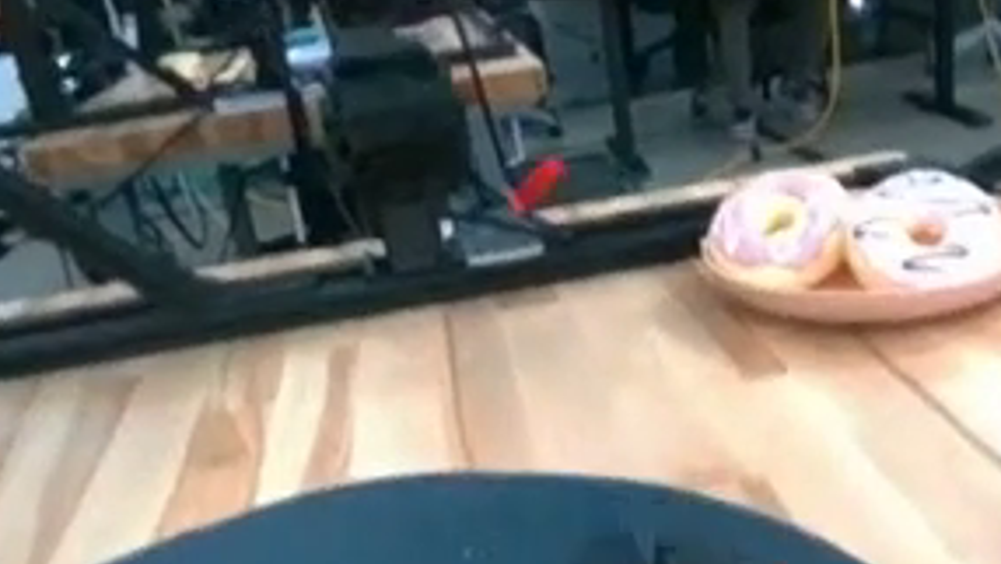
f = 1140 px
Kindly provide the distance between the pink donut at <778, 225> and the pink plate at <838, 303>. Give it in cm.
8.3 cm

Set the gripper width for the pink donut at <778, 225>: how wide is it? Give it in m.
0.076 m

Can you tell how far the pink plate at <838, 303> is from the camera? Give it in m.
0.593 m

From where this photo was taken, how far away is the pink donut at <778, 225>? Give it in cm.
65.7 cm

